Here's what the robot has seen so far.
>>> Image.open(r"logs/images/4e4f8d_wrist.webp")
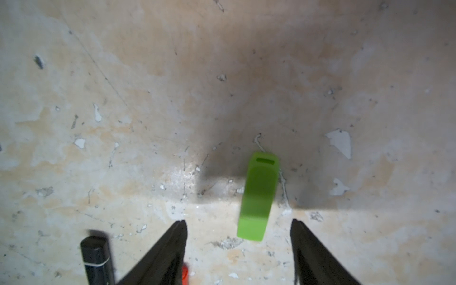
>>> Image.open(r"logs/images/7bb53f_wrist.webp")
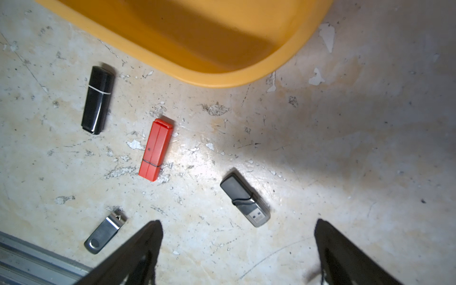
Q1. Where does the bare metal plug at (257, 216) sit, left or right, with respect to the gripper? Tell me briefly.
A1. Hmm, right.

